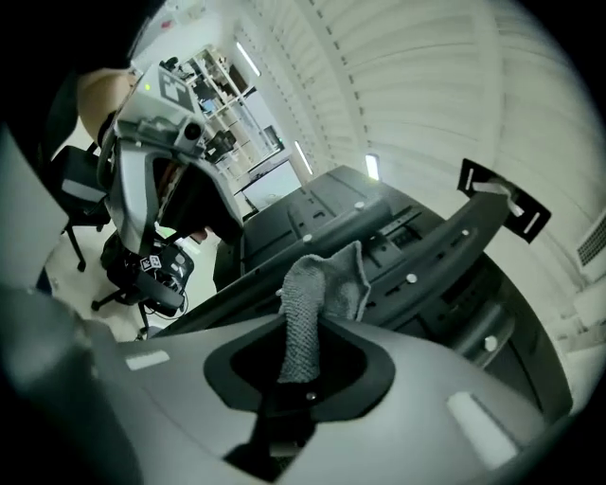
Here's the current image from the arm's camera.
Range to the point at (286, 114)? [m] No need to be exact. Use a full sentence.
The point at (286, 114) appears at a camera distance of 3.4 meters.

How far from the camera would you say the point at (395, 266) is? [m] No need to be exact. Use a full sentence.
The picture puts the point at (395, 266) at a depth of 0.2 meters.

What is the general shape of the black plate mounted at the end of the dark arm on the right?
Roughly rectangular.

Next: depth of the point at (207, 132) minus depth of the point at (367, 249). [m] No need to be exact. Use a full sentence.
The range offset of the point at (207, 132) beyond the point at (367, 249) is 2.8 meters.

Please tell me the depth of the grey cloth near (317, 294) as seen from the camera. [m] No need to be exact. Use a full sentence.
In camera coordinates, the grey cloth near (317, 294) has a depth of 0.1 meters.

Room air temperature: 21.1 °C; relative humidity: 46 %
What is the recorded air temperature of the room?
The recorded air temperature of the room is 21.1 °C.

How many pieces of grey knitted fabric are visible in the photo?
There is one piece of grey knitted fabric.

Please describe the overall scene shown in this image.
The image is a tilted, wide-angle view of an indoor workspace with pale walls and bright lights. A large black structure occupies the centre, with grey and black equipment in the foreground. Office chairs and a shelving unit can be seen towards the left.

